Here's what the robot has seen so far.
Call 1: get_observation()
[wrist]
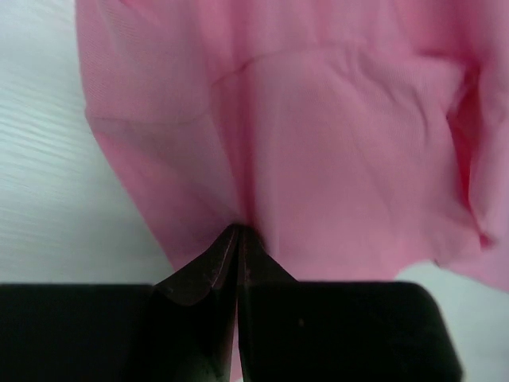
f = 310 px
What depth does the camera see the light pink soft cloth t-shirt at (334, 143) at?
137 mm
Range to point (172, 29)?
108 mm
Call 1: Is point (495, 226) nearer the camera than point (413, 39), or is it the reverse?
point (413, 39)
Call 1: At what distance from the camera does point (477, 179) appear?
165 mm
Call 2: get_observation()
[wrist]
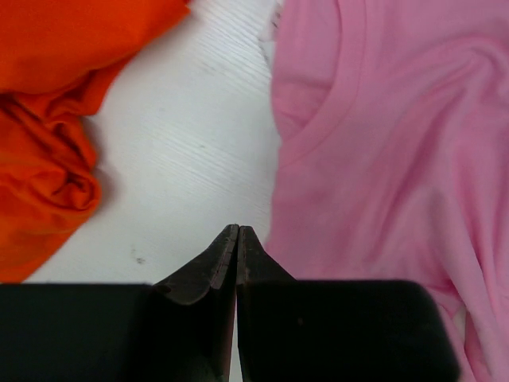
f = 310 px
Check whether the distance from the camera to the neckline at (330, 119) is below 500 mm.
yes
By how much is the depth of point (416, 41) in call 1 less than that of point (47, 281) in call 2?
188 mm
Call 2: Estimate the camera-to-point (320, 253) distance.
282 mm
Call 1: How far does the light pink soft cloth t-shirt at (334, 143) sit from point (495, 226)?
124 mm
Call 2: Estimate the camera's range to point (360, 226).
270 mm
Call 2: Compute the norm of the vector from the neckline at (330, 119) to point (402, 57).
67 mm
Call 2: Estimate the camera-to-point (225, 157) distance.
266 mm
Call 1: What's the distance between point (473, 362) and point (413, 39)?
269 mm
